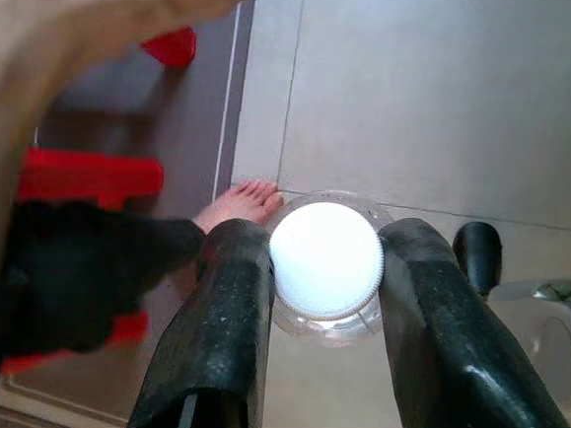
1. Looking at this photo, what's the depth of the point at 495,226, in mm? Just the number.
610
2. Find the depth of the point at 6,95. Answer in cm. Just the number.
23.3
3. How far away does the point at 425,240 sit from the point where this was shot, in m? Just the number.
0.080
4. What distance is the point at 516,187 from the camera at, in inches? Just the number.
23.8
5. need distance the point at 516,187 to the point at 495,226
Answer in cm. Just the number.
6.6
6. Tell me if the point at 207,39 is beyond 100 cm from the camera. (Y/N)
N
